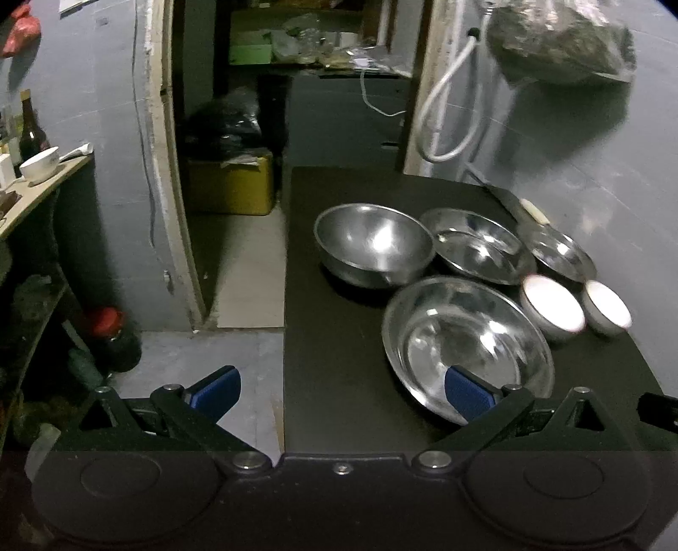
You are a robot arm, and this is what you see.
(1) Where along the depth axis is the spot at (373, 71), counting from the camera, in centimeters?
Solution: Depth: 100.3 cm.
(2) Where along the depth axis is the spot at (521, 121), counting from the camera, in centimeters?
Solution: Estimated at 54.9 cm.
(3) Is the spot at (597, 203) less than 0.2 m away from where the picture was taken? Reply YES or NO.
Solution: NO
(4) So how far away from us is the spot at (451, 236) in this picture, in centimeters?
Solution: 41.8 cm from the camera.
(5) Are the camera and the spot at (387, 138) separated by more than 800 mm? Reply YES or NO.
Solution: YES
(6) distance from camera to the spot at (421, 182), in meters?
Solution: The spot at (421, 182) sits about 0.570 m away.
